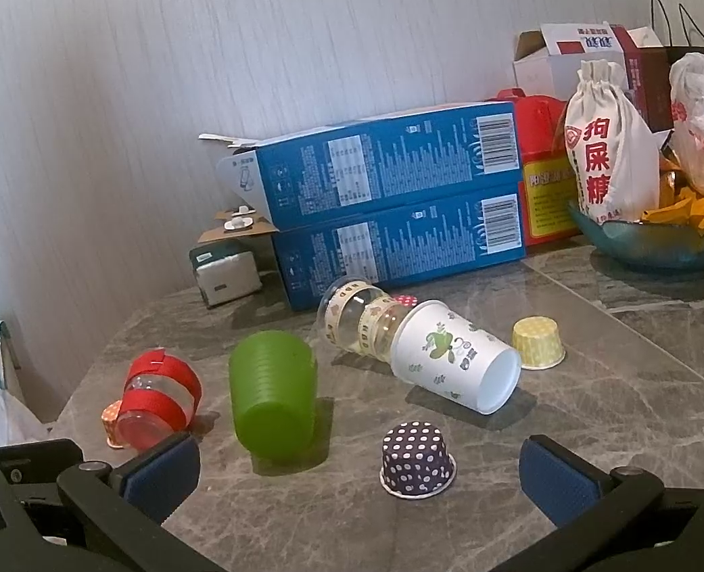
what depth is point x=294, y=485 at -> It's 0.32 metres away.
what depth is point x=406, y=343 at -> It's 0.35 metres away.
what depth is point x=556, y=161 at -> It's 0.61 metres away.
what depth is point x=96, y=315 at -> It's 0.81 metres away.
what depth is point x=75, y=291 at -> It's 0.79 metres away.
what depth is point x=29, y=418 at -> It's 0.73 metres away.
